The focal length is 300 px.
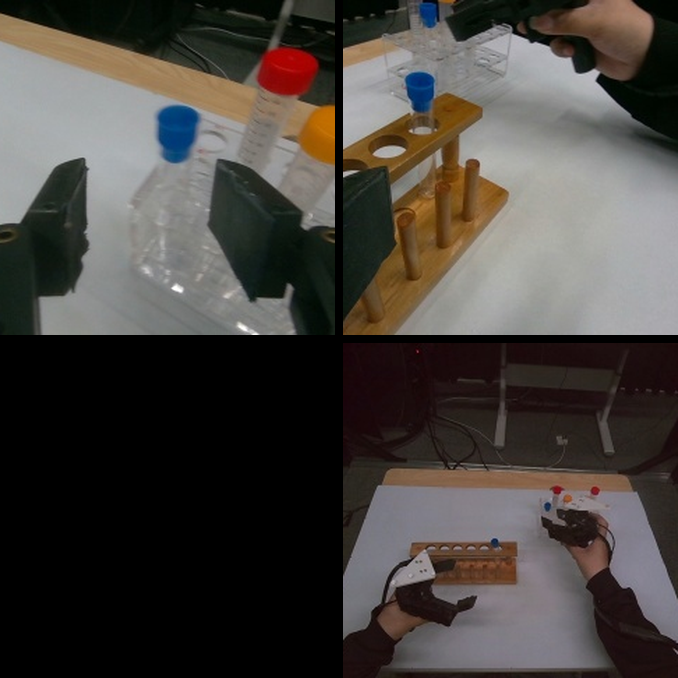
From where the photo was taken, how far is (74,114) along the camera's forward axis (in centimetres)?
29.1

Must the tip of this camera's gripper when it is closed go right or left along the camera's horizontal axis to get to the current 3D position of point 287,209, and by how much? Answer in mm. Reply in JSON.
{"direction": "right", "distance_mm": 36}

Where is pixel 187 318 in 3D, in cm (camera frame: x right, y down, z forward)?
(1.1, 8.8, 18.0)

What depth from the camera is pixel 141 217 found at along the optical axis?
14.4cm

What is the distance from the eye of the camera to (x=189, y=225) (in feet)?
0.467

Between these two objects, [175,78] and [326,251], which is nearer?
[326,251]

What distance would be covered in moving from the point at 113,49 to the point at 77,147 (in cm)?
21.9

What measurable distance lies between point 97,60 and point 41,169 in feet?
0.711

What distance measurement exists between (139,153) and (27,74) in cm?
18.1

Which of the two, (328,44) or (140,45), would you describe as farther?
(328,44)

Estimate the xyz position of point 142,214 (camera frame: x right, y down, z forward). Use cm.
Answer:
(-1.2, 2.2, 14.3)

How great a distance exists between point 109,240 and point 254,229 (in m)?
0.146

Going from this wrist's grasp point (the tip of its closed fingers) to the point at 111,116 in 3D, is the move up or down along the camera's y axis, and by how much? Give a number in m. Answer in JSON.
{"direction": "up", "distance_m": 0.057}

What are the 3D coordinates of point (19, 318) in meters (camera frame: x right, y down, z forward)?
(-0.022, 0.023, 0.043)

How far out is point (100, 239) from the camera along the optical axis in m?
0.206

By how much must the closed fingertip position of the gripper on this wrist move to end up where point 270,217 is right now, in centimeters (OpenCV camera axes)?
(3.2, 0.5, -3.9)

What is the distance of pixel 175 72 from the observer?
39.4 centimetres

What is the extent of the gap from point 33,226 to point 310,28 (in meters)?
2.095

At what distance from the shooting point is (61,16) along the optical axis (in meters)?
1.367

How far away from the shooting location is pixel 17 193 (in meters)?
0.224

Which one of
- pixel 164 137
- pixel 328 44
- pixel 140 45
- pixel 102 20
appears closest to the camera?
pixel 164 137

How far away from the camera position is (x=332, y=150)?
0.369 feet

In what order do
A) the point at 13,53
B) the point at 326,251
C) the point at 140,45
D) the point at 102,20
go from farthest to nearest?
1. the point at 140,45
2. the point at 102,20
3. the point at 13,53
4. the point at 326,251

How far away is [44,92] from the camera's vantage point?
1.022 ft

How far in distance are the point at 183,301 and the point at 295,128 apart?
8.93 inches

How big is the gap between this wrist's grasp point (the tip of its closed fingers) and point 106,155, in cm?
15.4

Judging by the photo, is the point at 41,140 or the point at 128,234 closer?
the point at 128,234
